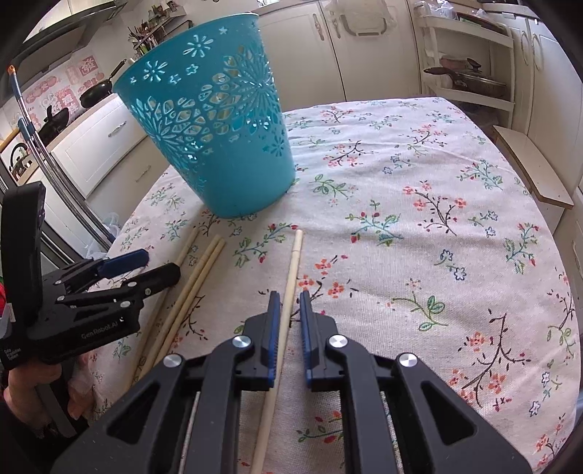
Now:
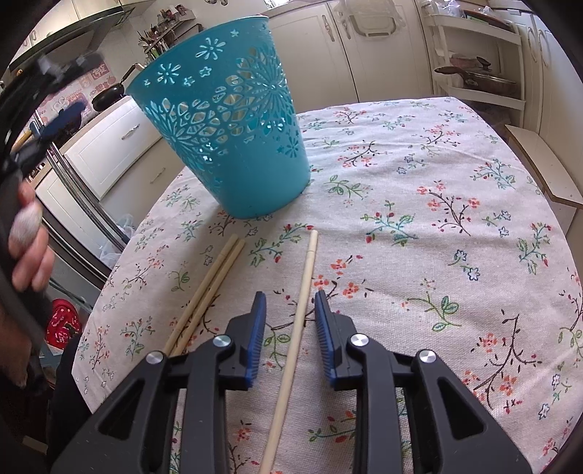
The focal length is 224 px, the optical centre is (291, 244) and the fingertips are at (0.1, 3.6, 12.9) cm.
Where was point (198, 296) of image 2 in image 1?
[183, 297]
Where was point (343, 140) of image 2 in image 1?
[329, 140]
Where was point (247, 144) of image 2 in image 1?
[232, 143]
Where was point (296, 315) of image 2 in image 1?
[282, 316]
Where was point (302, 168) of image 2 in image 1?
[288, 167]
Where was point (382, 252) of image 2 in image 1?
[367, 252]
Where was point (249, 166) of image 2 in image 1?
[233, 165]
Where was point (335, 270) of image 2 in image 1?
[320, 270]
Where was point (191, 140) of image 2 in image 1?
[176, 138]
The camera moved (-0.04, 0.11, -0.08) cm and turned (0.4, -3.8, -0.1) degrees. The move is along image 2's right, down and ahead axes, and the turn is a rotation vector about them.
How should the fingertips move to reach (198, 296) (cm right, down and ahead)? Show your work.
Same point in image 1: (183, 297)
Lens distortion: too large to triangulate
Depth ≈ 16.1 cm
Right of the camera ≈ -7.2 cm
Down from the camera ≈ 4.1 cm
From the fingertips = (right, down, depth) − fingertips = (-7.2, 4.1, 16.1) − (0.1, 3.6, 12.9) = (-7.3, 0.5, 3.2) cm
Would the fingertips close on that exact spot? no
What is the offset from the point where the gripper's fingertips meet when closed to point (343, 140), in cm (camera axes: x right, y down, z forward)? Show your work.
Same point in image 1: (329, 140)
Lens distortion: too large to triangulate
Depth ≈ 23.9 cm
Right of the camera ≈ 6.1 cm
Down from the camera ≈ -12.2 cm
From the fingertips = (right, down, depth) − fingertips = (6.1, -12.2, 23.9) − (0.1, 3.6, 12.9) = (6.0, -15.8, 11.0) cm
Would the fingertips close on that exact spot? no
